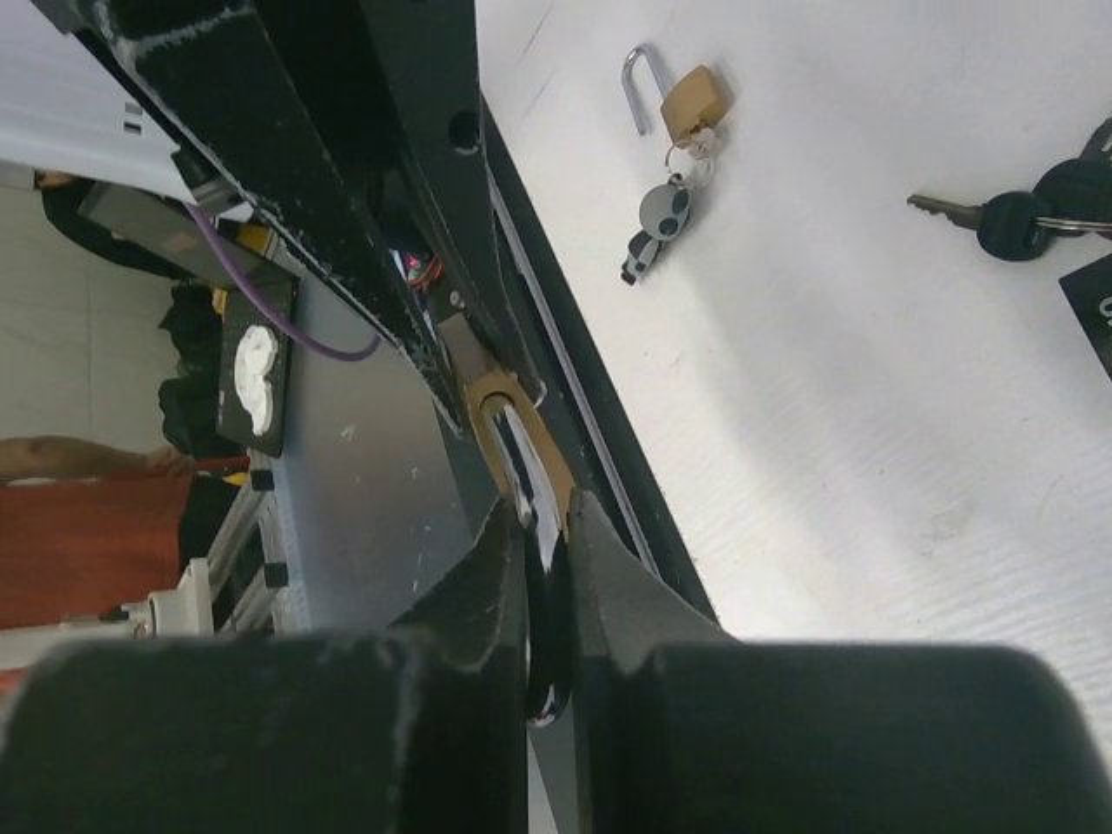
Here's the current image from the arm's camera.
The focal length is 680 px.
What's the distance to the key at 1010,226 from the camera position in cm? A rough figure will do. 22cm
How wide is the padlock at 697,105 where the fingers would close on it in cm? A rough figure will do. 3cm
What distance is the padlock at 697,105 from the camera at in cm? A rough figure will do. 32cm
